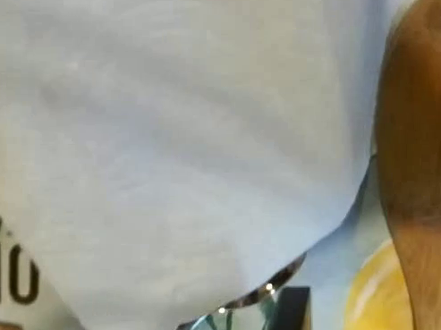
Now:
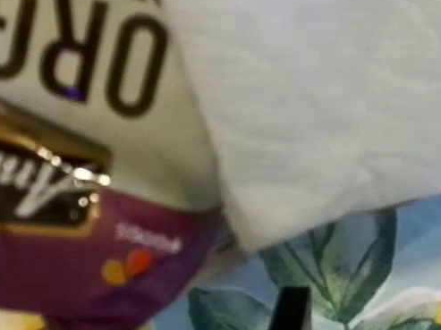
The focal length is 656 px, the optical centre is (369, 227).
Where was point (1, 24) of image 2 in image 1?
out of view
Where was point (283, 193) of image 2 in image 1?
[126, 324]
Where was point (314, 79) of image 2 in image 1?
[128, 253]
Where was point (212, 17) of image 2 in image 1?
[50, 242]
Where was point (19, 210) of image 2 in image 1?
out of view
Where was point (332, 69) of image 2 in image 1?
[138, 244]
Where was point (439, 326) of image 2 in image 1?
out of view
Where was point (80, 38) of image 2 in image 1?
out of view
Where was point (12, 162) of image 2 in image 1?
out of view
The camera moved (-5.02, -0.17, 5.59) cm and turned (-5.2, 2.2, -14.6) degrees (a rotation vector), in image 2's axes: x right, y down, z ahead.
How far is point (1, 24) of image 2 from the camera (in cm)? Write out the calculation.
Match in image 1: out of view, so can't triangulate
Estimated depth ≈ 8.2 cm
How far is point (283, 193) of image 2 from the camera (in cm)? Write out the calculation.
Match in image 1: (126, 324)
Lens distortion: small
With the camera's turn undone = (126, 324) rotated by (5.2, -2.2, 14.6) degrees = (89, 197)
Disparity in x = 89 - 283 = -194 px
Pixels from centre = 89 - 369 = -280 px
Depth = (focal length × move right - pixels from centre × move ahead) / disparity = (656 × (-5.02) - (-280) × 5.59) / (-194) = (-3293.12 - (-1565.2)) / (-194) = -1727.92 / (-194) = 8.9 cm
